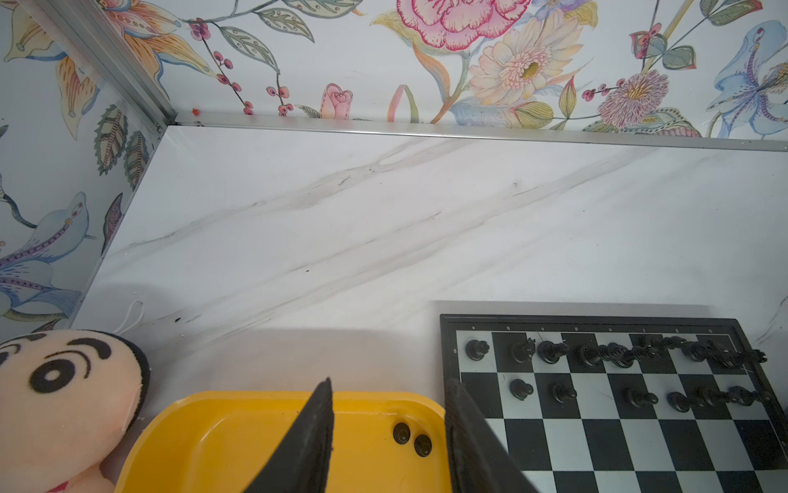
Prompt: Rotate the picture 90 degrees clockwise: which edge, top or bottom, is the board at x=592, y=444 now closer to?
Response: bottom

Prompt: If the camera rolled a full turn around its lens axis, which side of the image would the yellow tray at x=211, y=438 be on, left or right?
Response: left

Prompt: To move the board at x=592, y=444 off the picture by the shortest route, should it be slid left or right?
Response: right

